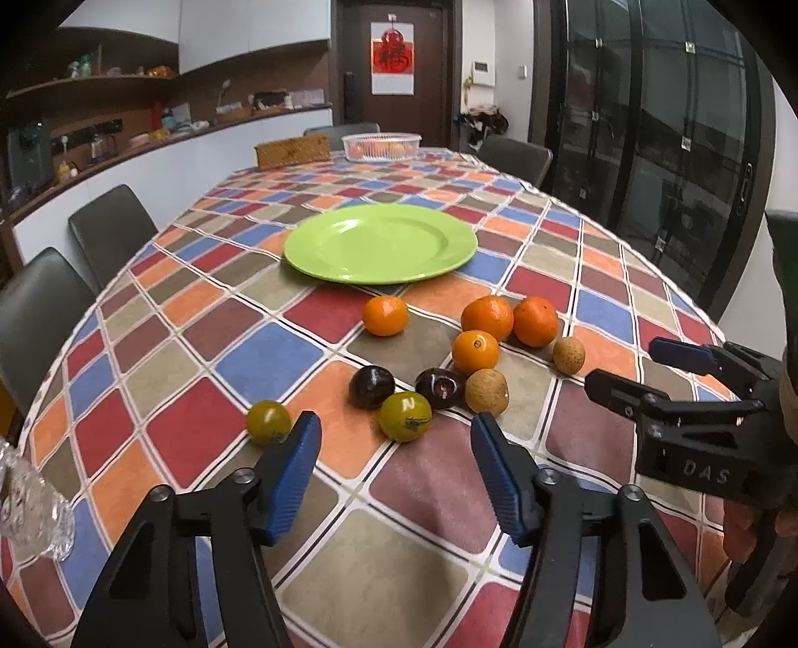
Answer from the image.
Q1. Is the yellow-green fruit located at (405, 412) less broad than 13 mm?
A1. No

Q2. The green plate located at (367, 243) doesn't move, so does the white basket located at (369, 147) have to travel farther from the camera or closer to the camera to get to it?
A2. Closer

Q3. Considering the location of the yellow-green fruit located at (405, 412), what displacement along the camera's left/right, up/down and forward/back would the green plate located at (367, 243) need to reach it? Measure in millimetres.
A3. Right 39 mm, then down 151 mm, then back 194 mm

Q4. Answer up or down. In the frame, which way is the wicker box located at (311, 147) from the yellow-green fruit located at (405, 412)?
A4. Up

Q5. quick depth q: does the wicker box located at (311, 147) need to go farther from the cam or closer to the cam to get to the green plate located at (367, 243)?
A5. Closer

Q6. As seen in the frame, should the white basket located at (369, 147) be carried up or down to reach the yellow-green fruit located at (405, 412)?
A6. Down

